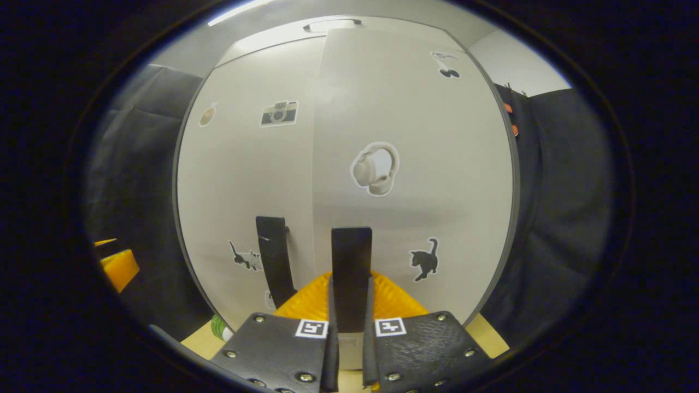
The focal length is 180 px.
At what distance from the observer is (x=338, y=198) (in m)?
0.173

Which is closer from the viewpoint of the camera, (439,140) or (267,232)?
(267,232)

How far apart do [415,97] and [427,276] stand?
0.239 metres

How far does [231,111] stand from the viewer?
0.178 meters

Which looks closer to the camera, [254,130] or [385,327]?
[385,327]

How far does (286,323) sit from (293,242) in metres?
0.122

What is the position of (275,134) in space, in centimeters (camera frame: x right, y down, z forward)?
(-8.3, -8.0, 17.5)

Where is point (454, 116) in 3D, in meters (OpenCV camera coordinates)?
(0.126, -0.110, 0.163)

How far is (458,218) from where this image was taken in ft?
0.550

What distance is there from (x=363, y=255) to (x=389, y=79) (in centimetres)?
21.9

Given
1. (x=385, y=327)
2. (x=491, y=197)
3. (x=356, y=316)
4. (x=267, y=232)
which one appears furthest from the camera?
(x=491, y=197)

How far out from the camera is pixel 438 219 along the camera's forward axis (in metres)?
0.169

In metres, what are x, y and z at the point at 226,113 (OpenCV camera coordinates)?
(-0.174, -0.135, 0.178)

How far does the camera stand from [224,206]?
18.0cm

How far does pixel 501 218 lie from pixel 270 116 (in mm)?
326

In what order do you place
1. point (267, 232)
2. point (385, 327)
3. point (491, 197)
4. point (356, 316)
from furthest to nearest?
point (491, 197)
point (267, 232)
point (356, 316)
point (385, 327)

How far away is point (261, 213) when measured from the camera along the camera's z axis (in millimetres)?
178

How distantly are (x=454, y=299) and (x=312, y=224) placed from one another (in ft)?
0.745

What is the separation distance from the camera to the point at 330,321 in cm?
7.0

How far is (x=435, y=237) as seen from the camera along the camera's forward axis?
17.0 centimetres

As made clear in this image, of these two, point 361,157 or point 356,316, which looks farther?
point 361,157

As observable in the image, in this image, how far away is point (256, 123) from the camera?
6.91 inches

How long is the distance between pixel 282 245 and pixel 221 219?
0.113m
